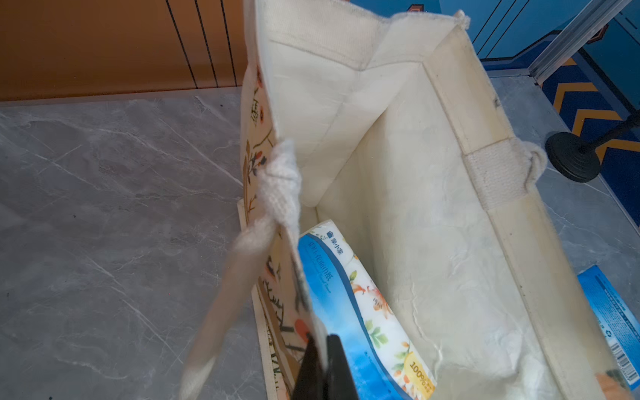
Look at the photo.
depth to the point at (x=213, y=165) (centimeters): 41.9
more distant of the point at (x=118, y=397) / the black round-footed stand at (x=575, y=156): black round-footed stand at (x=575, y=156)
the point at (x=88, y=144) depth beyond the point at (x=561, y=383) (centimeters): 26.2
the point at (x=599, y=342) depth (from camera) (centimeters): 13.9
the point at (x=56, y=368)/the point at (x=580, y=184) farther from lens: point at (x=580, y=184)
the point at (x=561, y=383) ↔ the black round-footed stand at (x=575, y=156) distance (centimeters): 60.5
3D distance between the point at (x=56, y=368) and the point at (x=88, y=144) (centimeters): 28.9
